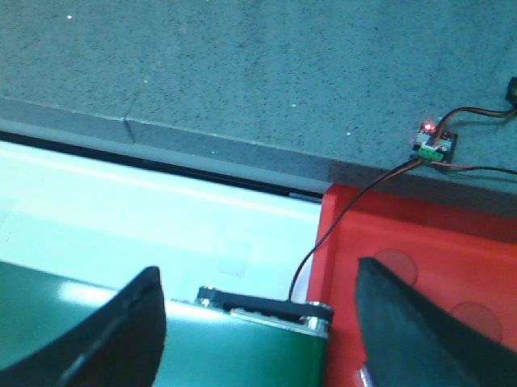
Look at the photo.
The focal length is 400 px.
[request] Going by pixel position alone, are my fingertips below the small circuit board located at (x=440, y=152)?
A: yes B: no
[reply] A
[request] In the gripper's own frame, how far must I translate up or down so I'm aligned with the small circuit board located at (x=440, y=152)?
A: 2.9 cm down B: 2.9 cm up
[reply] A
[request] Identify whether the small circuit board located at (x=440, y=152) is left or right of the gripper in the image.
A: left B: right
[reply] B
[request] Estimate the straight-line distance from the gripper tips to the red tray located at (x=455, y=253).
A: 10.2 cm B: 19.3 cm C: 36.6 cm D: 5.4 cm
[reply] C
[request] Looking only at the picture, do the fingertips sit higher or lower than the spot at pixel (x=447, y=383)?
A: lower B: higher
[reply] B
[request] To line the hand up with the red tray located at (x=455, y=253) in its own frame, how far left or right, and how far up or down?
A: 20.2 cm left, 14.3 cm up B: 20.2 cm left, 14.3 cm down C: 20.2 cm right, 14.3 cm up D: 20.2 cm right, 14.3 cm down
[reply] D
